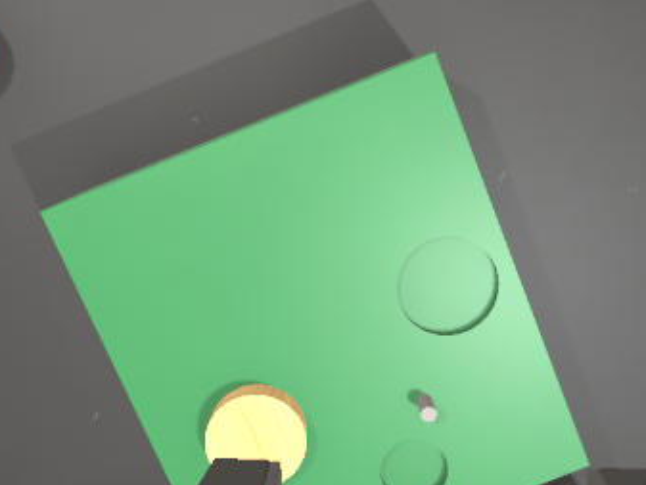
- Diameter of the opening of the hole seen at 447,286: 5 cm
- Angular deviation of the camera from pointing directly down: 13°
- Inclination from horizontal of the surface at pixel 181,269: 0°
